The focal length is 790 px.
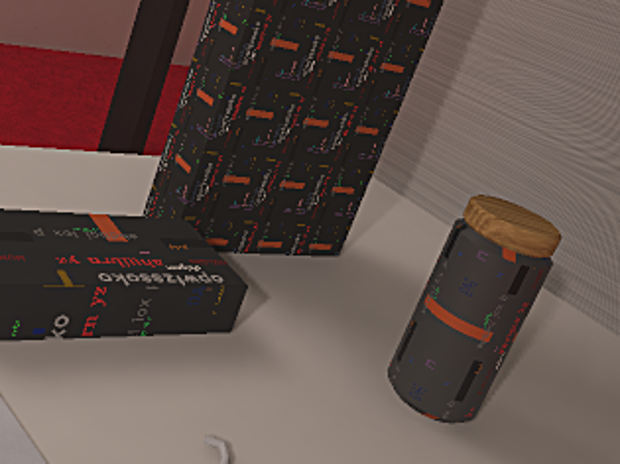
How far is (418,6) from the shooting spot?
2.112ft

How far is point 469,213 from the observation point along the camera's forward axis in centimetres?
51.8

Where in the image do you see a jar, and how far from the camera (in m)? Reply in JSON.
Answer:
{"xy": [473, 309], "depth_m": 0.515}

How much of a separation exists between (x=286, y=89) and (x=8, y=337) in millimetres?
285

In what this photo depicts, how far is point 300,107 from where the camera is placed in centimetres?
62.6

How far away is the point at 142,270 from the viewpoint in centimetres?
49.6

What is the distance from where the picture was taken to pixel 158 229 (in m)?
0.56

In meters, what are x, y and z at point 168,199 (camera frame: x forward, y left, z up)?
(0.630, 0.114, 0.025)

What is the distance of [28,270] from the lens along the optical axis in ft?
1.46

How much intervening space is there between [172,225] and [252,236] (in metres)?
0.11

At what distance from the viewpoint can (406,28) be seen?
0.65 meters

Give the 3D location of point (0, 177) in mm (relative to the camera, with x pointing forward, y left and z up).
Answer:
(627, 255, 43)

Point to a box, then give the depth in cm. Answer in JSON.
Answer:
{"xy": [83, 276], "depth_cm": 46.2}

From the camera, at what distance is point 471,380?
533mm

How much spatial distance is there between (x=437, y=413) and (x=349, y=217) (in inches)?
8.96
